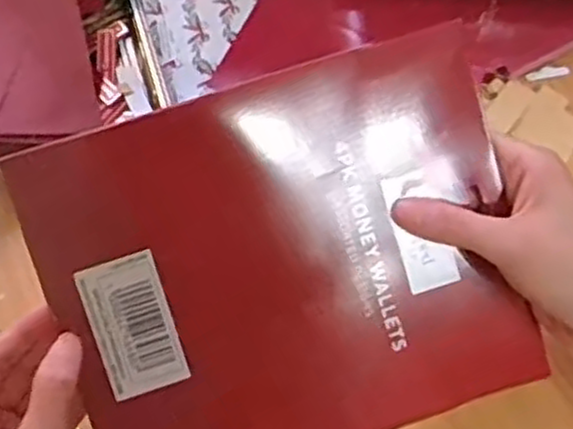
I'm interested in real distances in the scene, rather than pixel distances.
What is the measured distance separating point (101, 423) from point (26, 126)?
20.4 centimetres

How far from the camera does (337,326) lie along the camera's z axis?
1.314ft

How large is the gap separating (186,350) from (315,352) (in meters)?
0.07

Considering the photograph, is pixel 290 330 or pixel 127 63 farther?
pixel 127 63

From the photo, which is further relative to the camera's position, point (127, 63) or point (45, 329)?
point (127, 63)

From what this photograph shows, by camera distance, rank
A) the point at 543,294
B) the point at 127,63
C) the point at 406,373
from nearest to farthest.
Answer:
the point at 543,294
the point at 406,373
the point at 127,63

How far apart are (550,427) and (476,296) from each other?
93 millimetres

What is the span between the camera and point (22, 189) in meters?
0.36

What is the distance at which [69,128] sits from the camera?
49.8 cm

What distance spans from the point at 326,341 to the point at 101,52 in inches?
11.33

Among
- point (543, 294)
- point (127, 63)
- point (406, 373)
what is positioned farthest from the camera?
point (127, 63)

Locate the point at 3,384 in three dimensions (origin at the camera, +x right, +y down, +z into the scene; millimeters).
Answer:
(-141, 85, 370)

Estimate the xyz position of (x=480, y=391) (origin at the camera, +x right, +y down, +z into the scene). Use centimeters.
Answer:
(10.1, 9.2, 41.1)

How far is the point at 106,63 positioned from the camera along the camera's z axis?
0.55 m

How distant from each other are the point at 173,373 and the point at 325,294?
0.09 meters

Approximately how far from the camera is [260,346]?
39.4 centimetres

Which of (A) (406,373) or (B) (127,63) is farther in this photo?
(B) (127,63)

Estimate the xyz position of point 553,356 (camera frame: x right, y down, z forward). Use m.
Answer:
(0.152, 0.081, 0.453)

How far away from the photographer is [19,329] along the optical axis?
375 mm

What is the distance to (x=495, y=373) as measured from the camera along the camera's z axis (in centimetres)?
41.1

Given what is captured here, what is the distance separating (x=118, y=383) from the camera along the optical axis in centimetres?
38.1

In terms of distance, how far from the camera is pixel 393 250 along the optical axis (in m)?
0.40

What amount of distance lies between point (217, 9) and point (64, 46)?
4.67 inches
